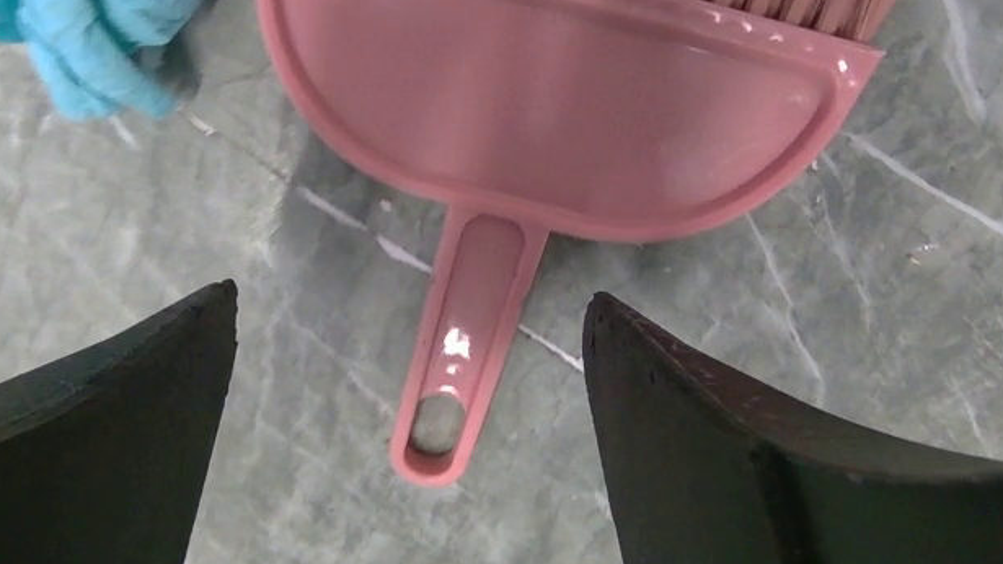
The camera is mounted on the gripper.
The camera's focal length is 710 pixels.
Distance of the handle from the lens in m?
0.159 meters.

Hey, how wide's the handle in m?
0.021 meters.

how far is the handle at (488,246) from the pink dustpan at (556,96) in real life
(in m)
0.037 meters.

